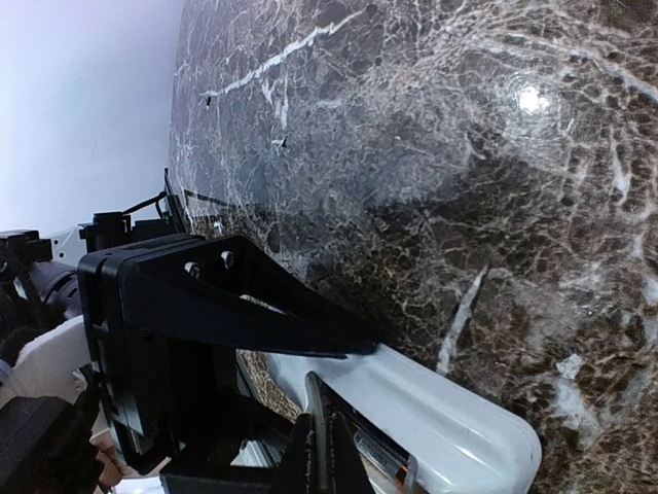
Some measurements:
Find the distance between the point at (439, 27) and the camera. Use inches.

Estimated at 3.1in.

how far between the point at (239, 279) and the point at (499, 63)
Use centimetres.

They're about 11.6cm apart.

